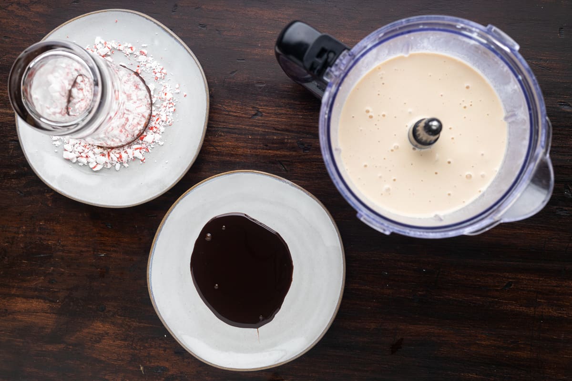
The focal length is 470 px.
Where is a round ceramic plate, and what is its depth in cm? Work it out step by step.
Pixel: (300, 297)
Edges: (193, 354), (303, 189)
Apparent size = sqrt((303 - 193)^2 + (354 - 189)^2) = 198 px
Physical size ≈ 19.6 cm
Distance = focal length * physical size / apparent size = 470 * 19.6 / 198 = 46.5 cm
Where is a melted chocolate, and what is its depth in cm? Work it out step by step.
Pixel: (240, 270)
Edges: (221, 215), (261, 325)
Apparent size = sqrt((261 - 221)^2 + (325 - 215)^2) = 117 px
Physical size ≈ 12.0 cm
Distance = focal length * physical size / apparent size = 470 * 12.0 / 117 = 48.2 cm
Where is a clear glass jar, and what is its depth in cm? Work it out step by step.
Pixel: (79, 94)
Edges: (10, 71), (148, 119)
Apparent size = sqrt((148 - 10)^2 + (119 - 71)^2) = 146 px
Physical size ≈ 13.1 cm
Distance = focal length * physical size / apparent size = 470 * 13.1 / 146 = 42.2 cm
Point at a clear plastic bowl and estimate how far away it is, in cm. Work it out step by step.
Pixel: (514, 94)
Edges: (357, 45), (546, 202)
Apparent size = sqrt((546 - 357)^2 + (202 - 45)^2) = 246 px
Physical size ≈ 19.6 cm
Distance = focal length * physical size / apparent size = 470 * 19.6 / 246 = 37.4 cm
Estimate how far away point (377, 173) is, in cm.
37.4
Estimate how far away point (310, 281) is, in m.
0.461
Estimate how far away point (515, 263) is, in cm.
47.3
